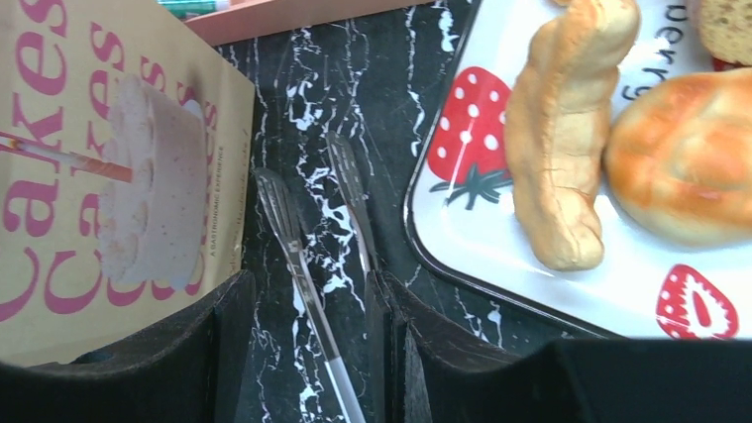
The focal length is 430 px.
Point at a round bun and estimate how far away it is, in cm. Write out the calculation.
Location: (677, 157)
Endpoints: (678, 77), (678, 242)
Apparent size = 242 − 77 = 165 px
Physical size ≈ 7.2 cm
Depth = focal length × physical size / apparent size = 430 × 7.2 / 165 = 18.8 cm
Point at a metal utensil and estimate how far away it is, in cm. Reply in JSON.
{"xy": [274, 196], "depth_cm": 33.9}
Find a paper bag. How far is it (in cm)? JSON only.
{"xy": [132, 256], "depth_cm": 23.9}
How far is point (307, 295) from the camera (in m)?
0.321
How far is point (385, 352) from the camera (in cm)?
10.8
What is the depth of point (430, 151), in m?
0.267
